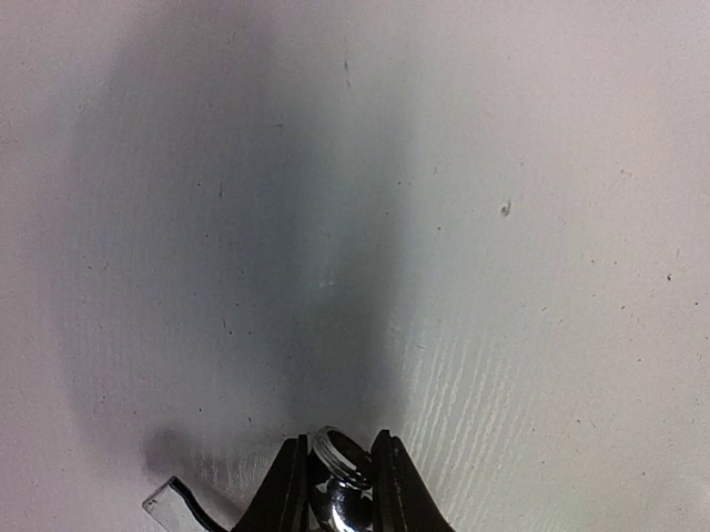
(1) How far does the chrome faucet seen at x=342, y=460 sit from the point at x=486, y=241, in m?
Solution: ~0.074 m
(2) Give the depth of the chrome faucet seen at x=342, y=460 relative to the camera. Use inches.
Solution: ~3.1 in
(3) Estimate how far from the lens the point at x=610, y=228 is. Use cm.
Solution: ~11.9 cm
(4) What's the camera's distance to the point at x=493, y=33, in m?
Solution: ~0.103 m
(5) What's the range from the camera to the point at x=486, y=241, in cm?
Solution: ~10.9 cm
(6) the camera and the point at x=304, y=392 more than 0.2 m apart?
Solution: no
